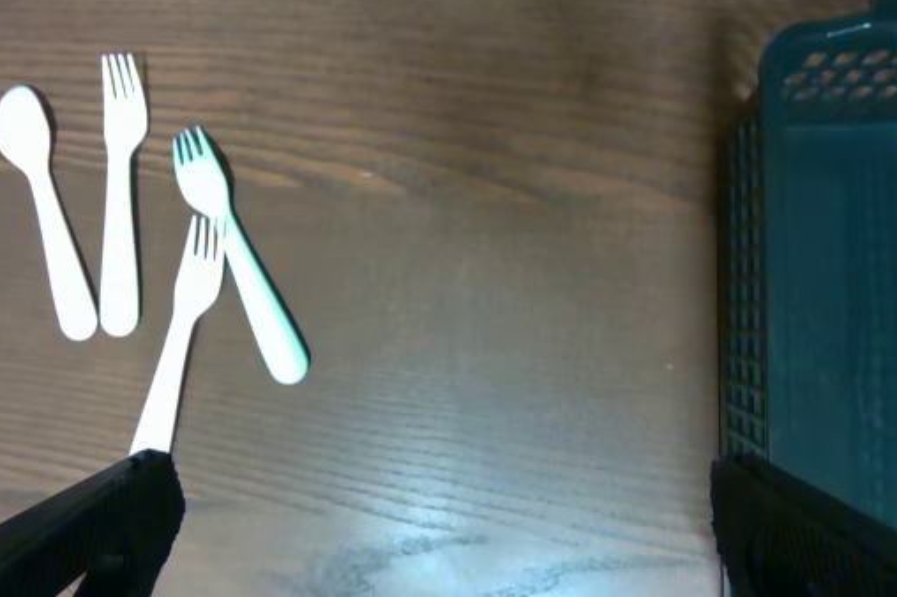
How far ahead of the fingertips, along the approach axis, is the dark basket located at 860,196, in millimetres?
213

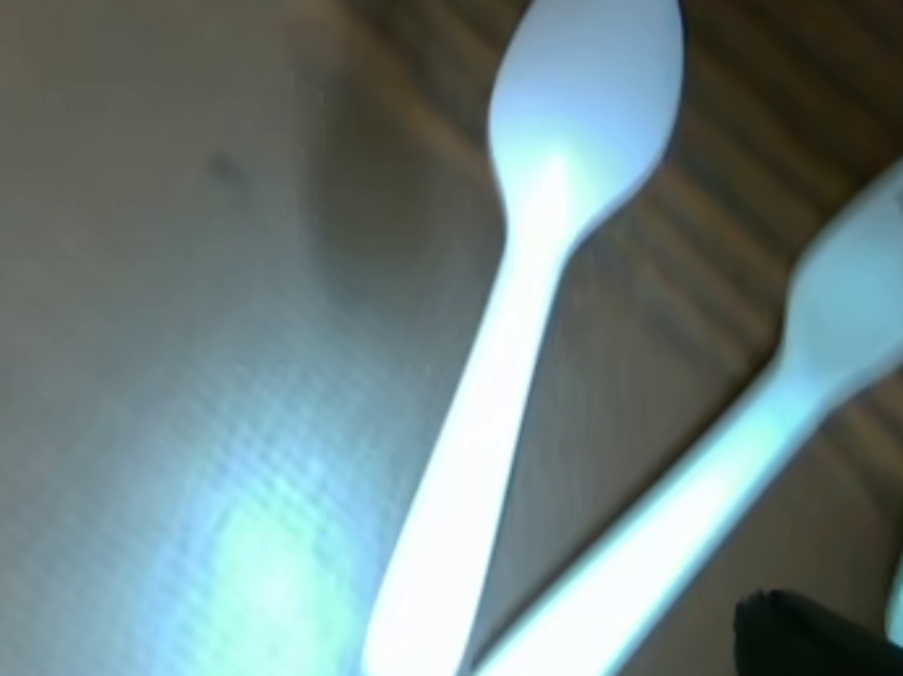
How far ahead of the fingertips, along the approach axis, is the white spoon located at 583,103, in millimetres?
97

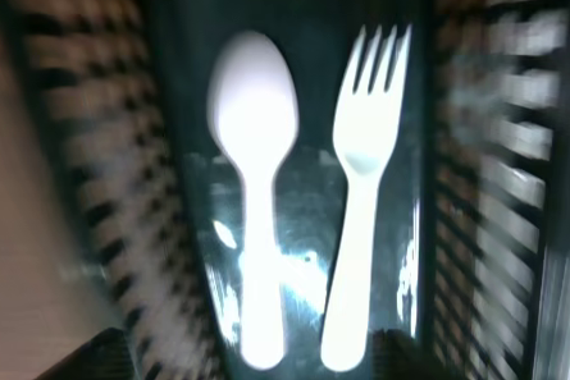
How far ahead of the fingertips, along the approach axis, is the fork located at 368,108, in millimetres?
93

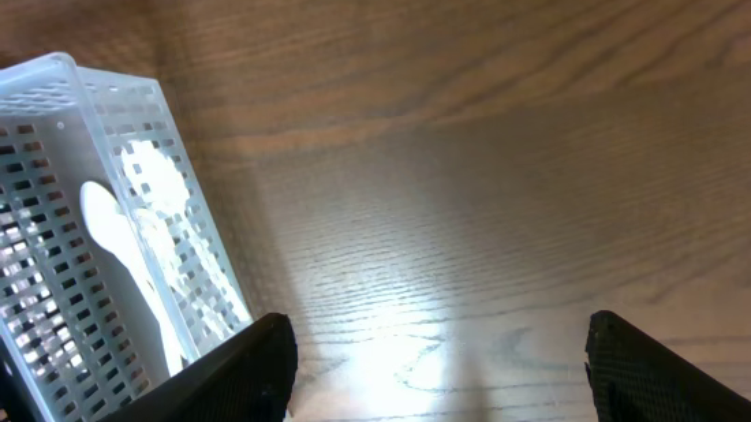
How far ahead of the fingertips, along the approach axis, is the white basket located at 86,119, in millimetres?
179

